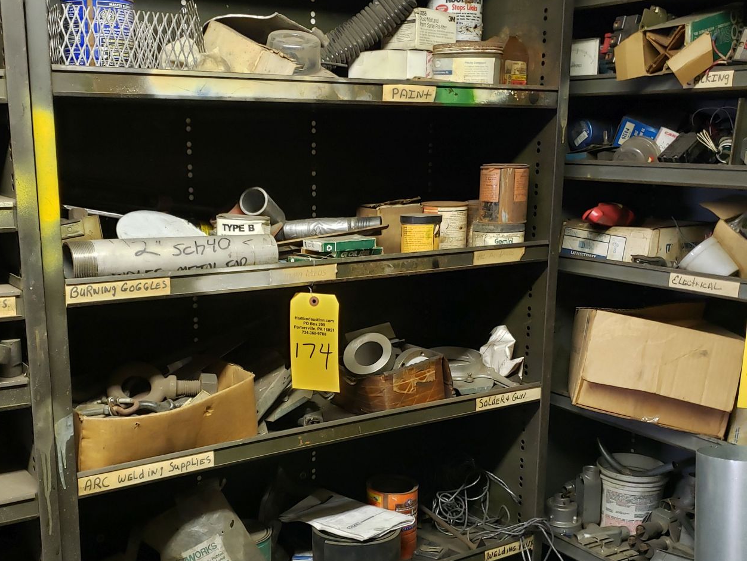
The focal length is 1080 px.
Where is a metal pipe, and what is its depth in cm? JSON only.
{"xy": [165, 256], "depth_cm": 187.9}
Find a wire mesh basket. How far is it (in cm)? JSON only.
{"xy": [123, 35], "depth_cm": 183.1}
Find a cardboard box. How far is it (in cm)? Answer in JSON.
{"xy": [172, 425], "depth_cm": 192.1}
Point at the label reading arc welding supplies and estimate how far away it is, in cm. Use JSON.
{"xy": [145, 473], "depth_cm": 190.8}
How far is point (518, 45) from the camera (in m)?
2.333
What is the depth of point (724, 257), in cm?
217.5
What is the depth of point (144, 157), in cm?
219.0
